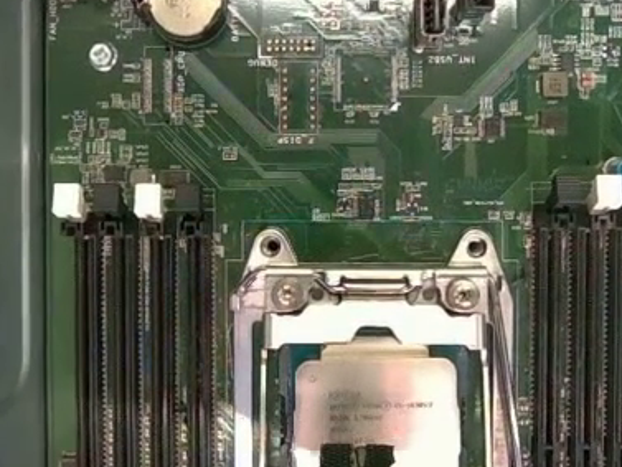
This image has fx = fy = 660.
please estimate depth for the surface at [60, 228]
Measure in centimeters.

Approx. 18.0 cm

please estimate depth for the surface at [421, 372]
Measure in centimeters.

Approx. 17.2 cm

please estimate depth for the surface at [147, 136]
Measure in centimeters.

Approx. 18.0 cm

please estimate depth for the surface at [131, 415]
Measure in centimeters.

Approx. 18.0 cm

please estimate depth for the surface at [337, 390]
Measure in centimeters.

Approx. 17.2 cm

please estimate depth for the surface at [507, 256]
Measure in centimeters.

Approx. 17.9 cm

